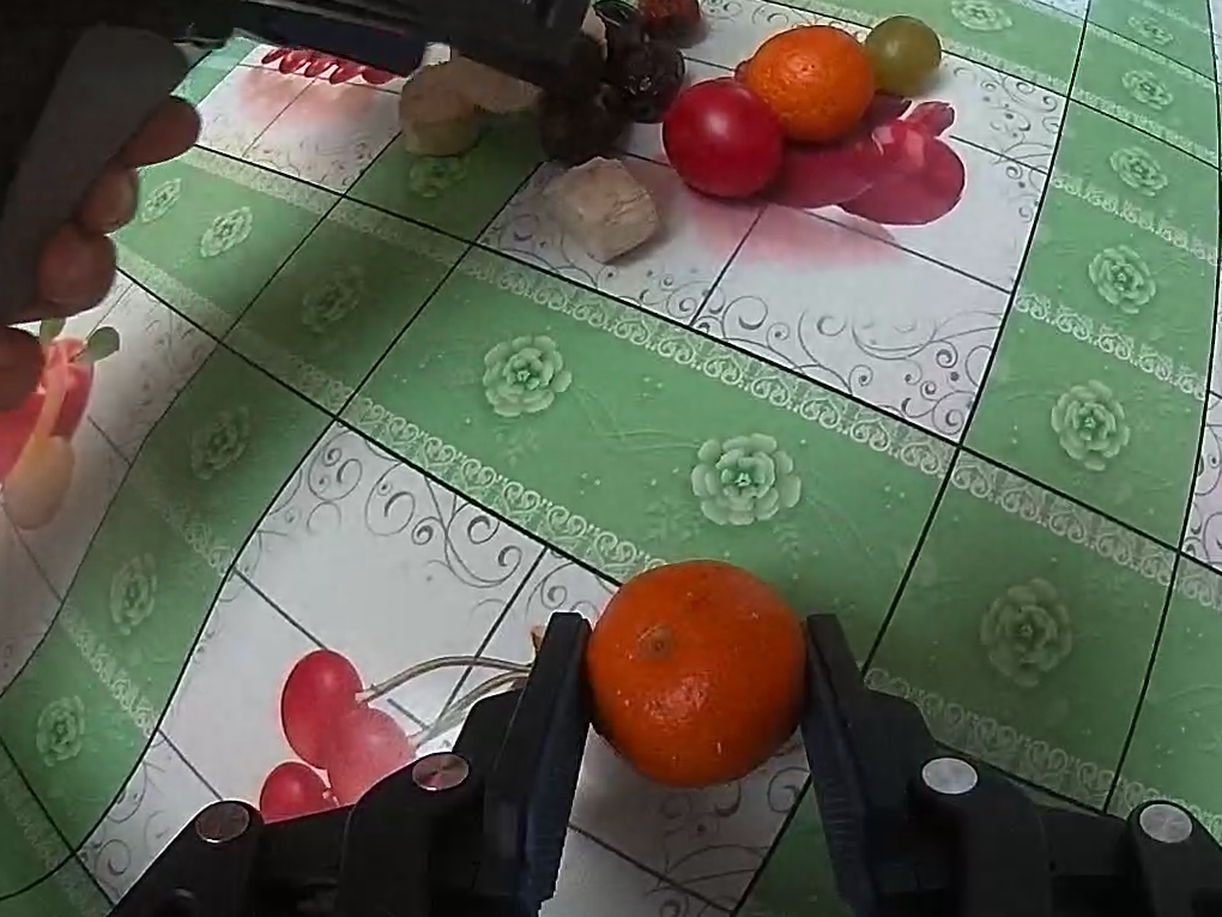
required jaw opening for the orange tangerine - 30 mm.
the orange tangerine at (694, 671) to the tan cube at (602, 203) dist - 113 mm.
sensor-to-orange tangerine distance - 95 mm.
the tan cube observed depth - 164 mm.
